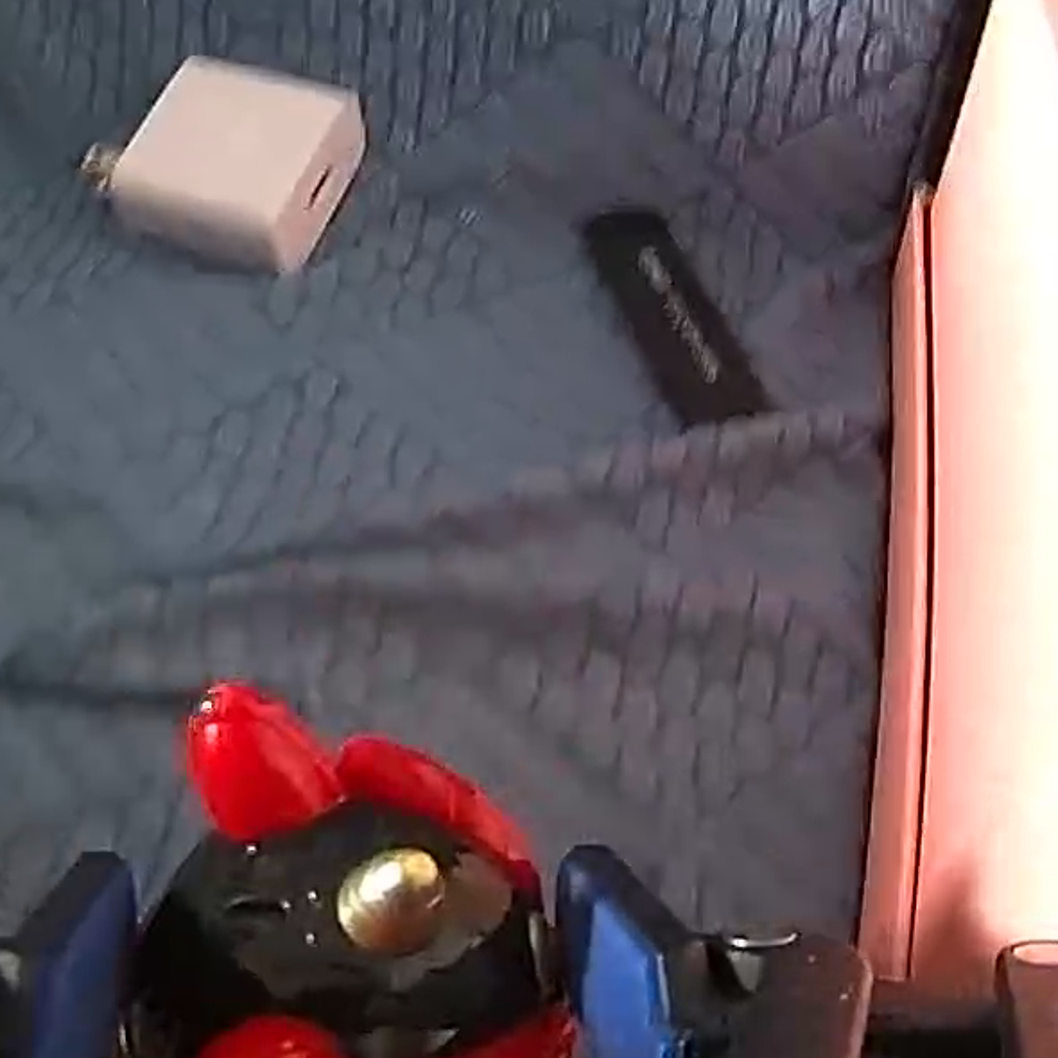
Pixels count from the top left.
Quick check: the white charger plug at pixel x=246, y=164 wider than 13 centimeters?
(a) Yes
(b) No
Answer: (b) No
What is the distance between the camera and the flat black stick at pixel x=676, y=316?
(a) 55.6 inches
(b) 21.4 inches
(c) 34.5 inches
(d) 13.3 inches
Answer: (d) 13.3 inches
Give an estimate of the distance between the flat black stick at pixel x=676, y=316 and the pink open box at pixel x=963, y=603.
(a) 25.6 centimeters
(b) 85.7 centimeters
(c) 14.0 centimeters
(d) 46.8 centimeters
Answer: (c) 14.0 centimeters
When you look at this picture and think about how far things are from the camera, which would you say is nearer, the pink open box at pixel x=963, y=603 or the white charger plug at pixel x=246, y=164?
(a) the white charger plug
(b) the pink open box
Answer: (b) the pink open box
